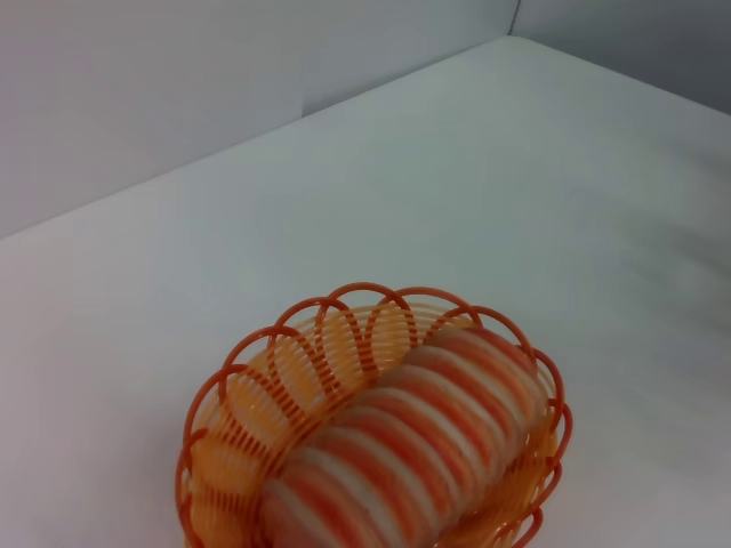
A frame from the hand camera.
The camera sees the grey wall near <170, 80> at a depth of 435mm.
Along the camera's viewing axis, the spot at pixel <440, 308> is 385mm out.
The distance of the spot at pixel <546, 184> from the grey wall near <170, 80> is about 287mm.
